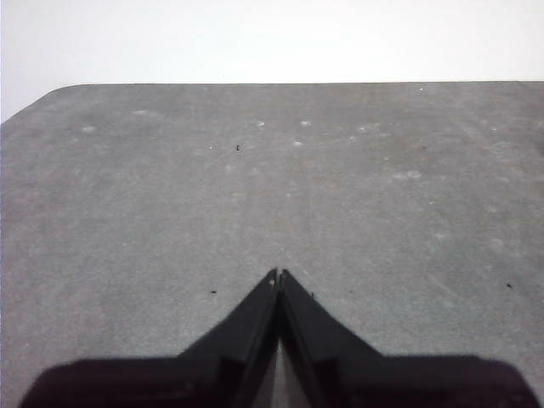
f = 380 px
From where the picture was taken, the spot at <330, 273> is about 29.5 cm away.
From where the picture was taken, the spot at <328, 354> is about 7.9 cm away.
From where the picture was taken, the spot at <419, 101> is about 62.3 cm away.
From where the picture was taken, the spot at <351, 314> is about 26.2 cm away.
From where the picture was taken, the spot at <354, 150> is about 47.5 cm away.
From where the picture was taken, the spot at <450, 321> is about 25.8 cm away.
